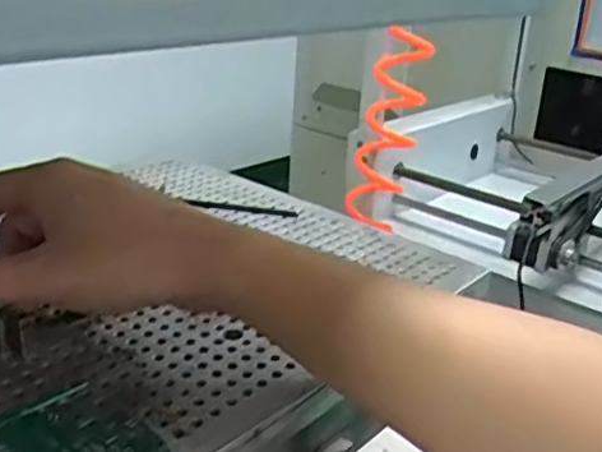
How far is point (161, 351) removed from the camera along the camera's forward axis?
1.175 ft

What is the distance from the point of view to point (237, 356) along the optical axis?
0.358 m

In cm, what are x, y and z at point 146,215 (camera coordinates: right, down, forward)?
(-6.4, -0.5, 30.3)

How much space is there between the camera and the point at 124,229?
30.5 centimetres

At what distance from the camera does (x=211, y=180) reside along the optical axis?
1.951ft

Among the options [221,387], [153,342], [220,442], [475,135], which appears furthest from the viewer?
[475,135]

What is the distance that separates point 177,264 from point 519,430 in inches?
6.07

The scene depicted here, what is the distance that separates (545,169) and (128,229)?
1.091m

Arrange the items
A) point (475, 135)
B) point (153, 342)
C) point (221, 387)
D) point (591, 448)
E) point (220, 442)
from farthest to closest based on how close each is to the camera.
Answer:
point (475, 135) → point (153, 342) → point (221, 387) → point (220, 442) → point (591, 448)

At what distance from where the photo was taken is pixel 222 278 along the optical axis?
11.94 inches

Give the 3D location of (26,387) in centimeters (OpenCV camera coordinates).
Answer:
(-12.2, 7.1, 32.5)

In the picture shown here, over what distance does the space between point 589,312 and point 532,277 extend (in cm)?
8.5

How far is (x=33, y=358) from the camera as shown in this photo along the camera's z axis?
1.140 feet

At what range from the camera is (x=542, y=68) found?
1420 mm

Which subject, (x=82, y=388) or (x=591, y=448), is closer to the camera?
(x=591, y=448)

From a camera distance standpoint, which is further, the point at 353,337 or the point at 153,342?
the point at 153,342

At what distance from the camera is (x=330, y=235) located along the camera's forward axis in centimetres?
50.5

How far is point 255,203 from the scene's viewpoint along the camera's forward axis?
0.558 m

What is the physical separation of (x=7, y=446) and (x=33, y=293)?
0.064 m

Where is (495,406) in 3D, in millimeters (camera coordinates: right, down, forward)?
(77, 72, 283)

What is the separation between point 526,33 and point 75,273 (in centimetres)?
111.2

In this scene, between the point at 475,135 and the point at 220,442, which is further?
the point at 475,135

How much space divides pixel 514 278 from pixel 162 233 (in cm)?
65.7
